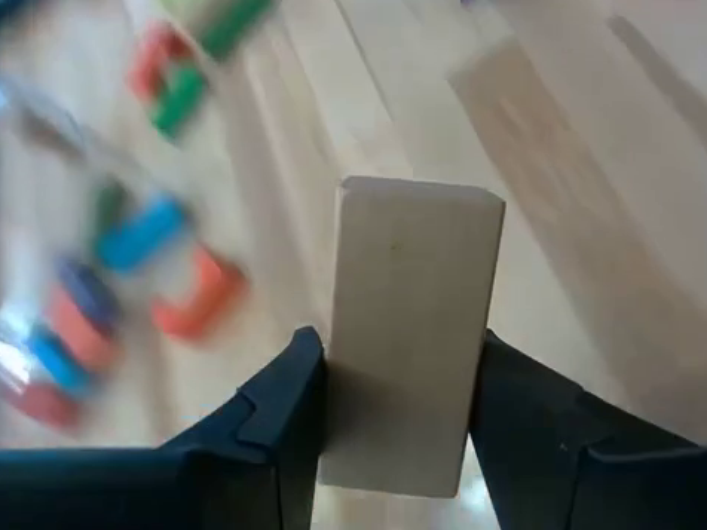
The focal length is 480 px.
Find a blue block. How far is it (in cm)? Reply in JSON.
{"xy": [135, 239], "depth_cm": 38.2}
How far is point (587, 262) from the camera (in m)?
0.244
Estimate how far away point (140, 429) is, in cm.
35.2
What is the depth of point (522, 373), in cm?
8.1
